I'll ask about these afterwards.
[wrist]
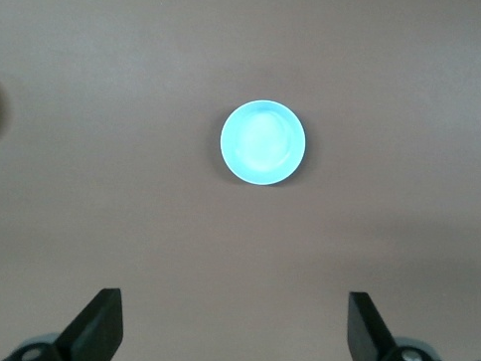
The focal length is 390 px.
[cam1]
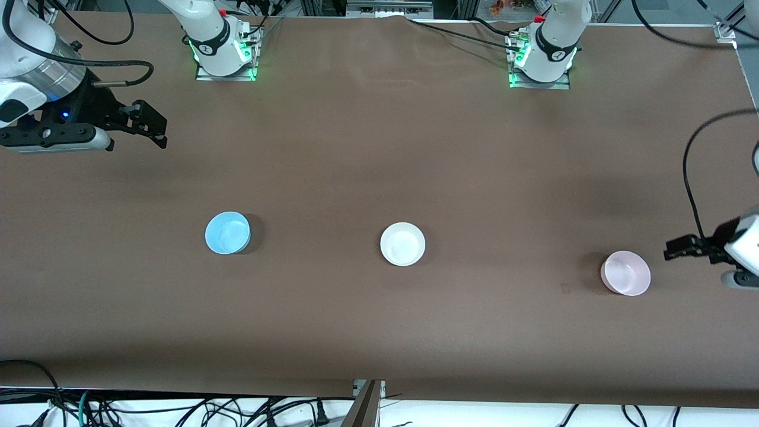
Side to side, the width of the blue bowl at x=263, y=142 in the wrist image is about 123 millimetres.
